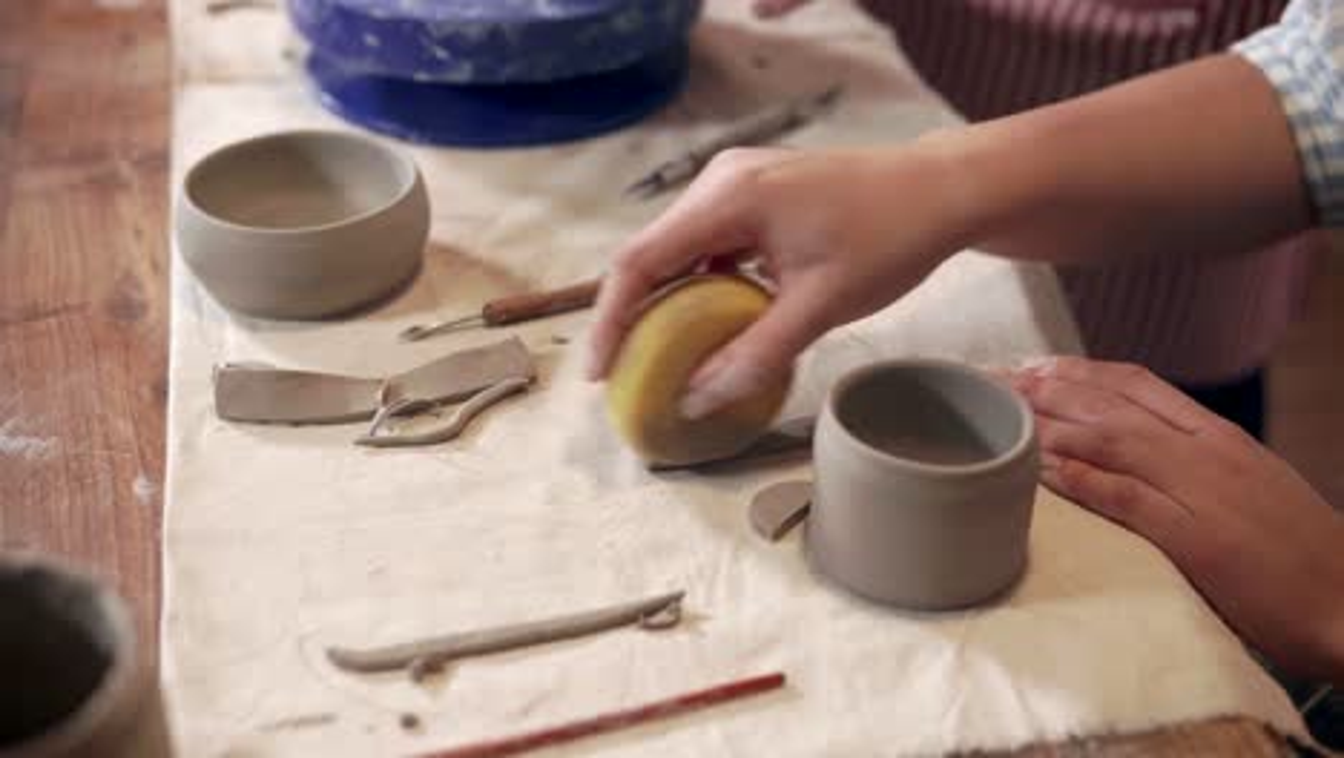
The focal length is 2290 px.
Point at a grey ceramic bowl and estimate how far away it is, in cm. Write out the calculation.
Position in the image: (302, 222)
Edges: (176, 228), (429, 219)
Apparent size = √((429 − 176)² + (228 − 219)²) = 253 px
Real size ≈ 10.8 cm
Depth = focal length × real size ÷ apparent size = 2290 × 10.8 ÷ 253 = 97.8 cm
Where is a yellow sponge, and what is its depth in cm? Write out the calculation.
Position in the image: (676, 363)
Edges: (661, 463), (716, 274)
Apparent size = √((716 − 661)² + (463 − 274)²) = 197 px
Real size ≈ 7.5 cm
Depth = focal length × real size ÷ apparent size = 2290 × 7.5 ÷ 197 = 87.2 cm
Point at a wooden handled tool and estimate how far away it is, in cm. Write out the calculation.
Position in the image: (515, 308)
Edges: (400, 334), (598, 288)
Apparent size = √((598 − 400)² + (334 − 288)²) = 203 px
Real size ≈ 8.7 cm
Depth = focal length × real size ÷ apparent size = 2290 × 8.7 ÷ 203 = 98.1 cm
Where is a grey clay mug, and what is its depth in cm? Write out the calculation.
Position in the image: (923, 486)
Edges: (917, 610), (926, 360)
Apparent size = √((926 − 917)² + (610 − 360)²) = 250 px
Real size ≈ 9.0 cm
Depth = focal length × real size ÷ apparent size = 2290 × 9.0 ÷ 250 = 82.4 cm
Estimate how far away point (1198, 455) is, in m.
0.90
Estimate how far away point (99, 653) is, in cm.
70.0
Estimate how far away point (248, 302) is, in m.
0.97
